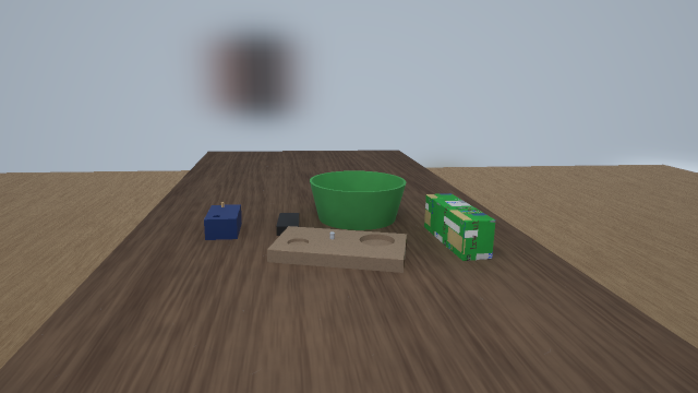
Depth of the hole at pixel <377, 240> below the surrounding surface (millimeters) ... 7
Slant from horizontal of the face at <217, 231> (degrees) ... 90
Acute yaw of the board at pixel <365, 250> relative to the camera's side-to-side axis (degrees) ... 9
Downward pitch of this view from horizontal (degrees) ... 15
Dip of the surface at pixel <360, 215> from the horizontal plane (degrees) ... 77
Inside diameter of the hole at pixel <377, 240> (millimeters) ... 44
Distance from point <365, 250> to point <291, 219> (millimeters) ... 157
